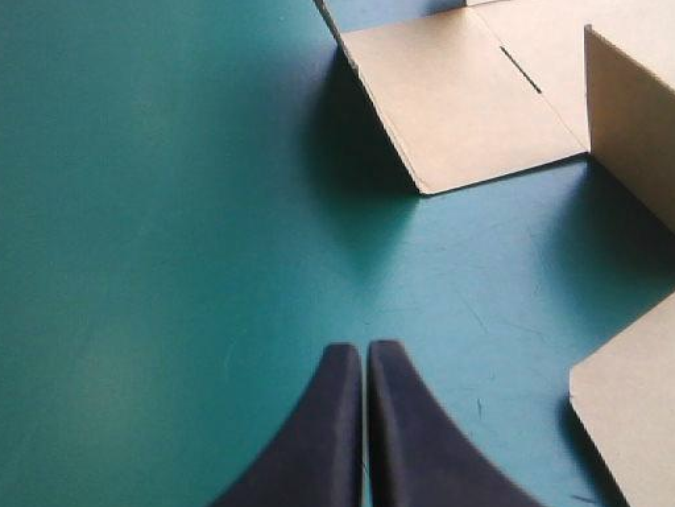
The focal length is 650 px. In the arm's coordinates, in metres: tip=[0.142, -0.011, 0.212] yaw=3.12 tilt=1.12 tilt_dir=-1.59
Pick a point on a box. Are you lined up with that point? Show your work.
Box: pixel (468, 106)
Where the gripper would land if lowered straight down: below the picture
Offset right in the picture ≈ 0.073 m
Offset up in the picture ≈ 0.286 m
Picture right, in the arm's axes = (cos(yaw), sin(yaw)) = (cos(3.12), sin(3.12)) = (-1.000, 0.022)
Picture up, in the arm's axes = (-sin(yaw), cos(yaw)) = (-0.022, -1.000)
Move = offset right × picture right + offset up × picture up = 0.073 × (-1.000, 0.022) + 0.286 × (-0.022, -1.000) = (-0.079, -0.284) m
Target = tip + move = (0.142, -0.011) + (-0.079, -0.284) = (0.063, -0.295) m
Distance to move = √((-0.079)² + (-0.284)²) = 0.295 m
Lined up (within 0.02 m)? 0.295 ≥ 0.02, so no
